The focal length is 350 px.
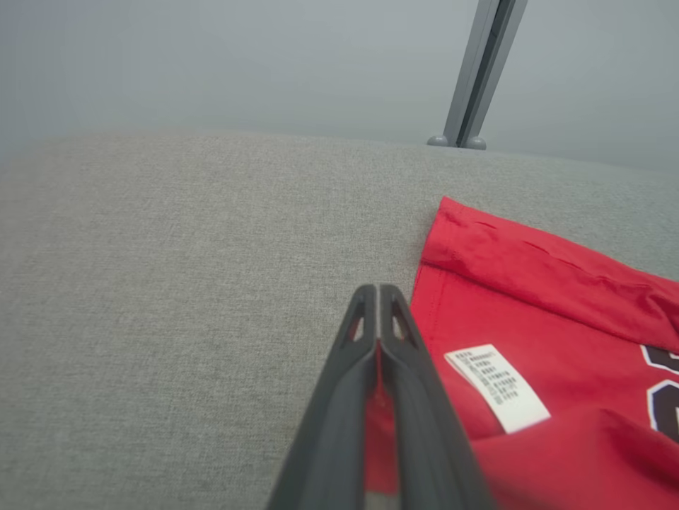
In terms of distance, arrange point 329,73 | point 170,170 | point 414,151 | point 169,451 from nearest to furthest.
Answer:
point 169,451 < point 170,170 < point 414,151 < point 329,73

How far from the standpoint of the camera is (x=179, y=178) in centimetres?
29.9

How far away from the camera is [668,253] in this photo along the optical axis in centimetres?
24.5

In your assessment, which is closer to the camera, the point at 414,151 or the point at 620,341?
the point at 620,341

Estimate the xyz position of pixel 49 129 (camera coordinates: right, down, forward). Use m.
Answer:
(-0.532, -0.232, 0.695)

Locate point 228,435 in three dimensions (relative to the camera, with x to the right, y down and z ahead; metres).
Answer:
(-0.050, 0.082, 0.159)

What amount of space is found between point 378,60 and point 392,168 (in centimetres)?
32.7

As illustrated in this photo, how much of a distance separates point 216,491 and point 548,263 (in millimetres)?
223

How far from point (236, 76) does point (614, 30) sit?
0.605m

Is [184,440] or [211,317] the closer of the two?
[184,440]

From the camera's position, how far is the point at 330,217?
26.2 centimetres

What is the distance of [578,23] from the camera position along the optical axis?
1.604 ft

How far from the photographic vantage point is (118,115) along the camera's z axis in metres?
0.667

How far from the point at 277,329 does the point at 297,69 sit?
516 mm

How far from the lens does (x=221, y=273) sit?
8.77 inches

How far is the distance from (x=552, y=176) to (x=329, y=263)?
0.855ft

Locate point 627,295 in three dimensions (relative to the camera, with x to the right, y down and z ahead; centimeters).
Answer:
(18.6, 2.6, 19.9)

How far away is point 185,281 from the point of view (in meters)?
0.219

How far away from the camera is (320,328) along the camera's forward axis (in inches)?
7.69

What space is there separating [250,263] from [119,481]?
125mm

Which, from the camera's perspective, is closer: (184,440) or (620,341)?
(184,440)

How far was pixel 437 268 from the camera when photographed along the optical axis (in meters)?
0.220

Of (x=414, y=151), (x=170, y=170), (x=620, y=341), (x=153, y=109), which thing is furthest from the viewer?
(x=153, y=109)
